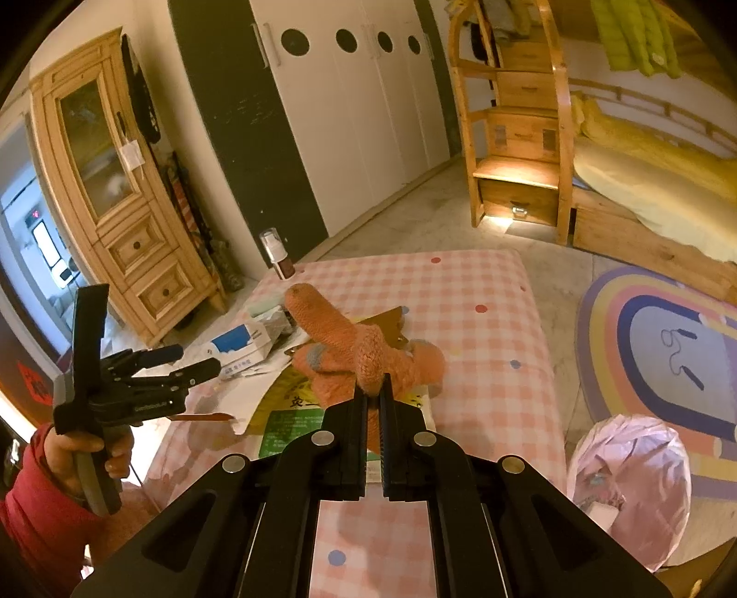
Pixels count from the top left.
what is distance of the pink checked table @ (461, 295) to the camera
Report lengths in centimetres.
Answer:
The pink checked table @ (461, 295) lies at roughly 36.1 cm from the camera.
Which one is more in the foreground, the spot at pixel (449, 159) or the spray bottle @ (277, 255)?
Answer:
Of the spot at pixel (449, 159) and the spray bottle @ (277, 255), the lower depth value goes to the spray bottle @ (277, 255).
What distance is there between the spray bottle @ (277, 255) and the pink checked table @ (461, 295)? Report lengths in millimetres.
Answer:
distance from the spray bottle @ (277, 255) to the pink checked table @ (461, 295) is roughly 311 mm
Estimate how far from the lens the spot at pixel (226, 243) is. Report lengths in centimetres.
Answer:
The spot at pixel (226, 243) sits 133.5 cm from the camera.
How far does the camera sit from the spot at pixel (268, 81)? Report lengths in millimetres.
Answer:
The distance from the camera to the spot at pixel (268, 81) is 908 mm.
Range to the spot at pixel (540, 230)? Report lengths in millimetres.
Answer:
From the viewpoint of this photo, the spot at pixel (540, 230) is 1186 mm away.
